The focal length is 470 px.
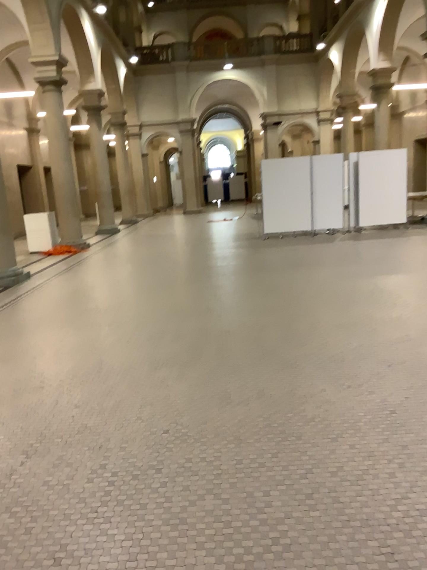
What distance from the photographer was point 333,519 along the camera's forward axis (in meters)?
2.07

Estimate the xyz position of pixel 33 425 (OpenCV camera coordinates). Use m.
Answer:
(-1.17, 0.96, 3.10)

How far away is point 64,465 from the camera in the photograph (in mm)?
2615

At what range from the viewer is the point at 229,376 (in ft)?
11.9

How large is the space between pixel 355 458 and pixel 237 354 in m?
1.70

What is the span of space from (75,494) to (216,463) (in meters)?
0.73

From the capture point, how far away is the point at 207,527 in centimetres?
208

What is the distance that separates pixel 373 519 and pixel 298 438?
707 mm

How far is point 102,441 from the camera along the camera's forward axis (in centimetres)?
284

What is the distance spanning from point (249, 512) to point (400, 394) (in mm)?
1502

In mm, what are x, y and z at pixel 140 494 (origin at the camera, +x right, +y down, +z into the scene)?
(-355, 1056, 2324)

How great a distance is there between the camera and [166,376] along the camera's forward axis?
12.2ft

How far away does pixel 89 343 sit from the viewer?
4637 mm

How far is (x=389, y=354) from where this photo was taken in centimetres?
385

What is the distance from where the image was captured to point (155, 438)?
2.82 metres

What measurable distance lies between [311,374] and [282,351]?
515mm

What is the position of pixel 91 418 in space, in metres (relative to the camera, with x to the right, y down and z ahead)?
(-0.80, 0.92, 3.12)
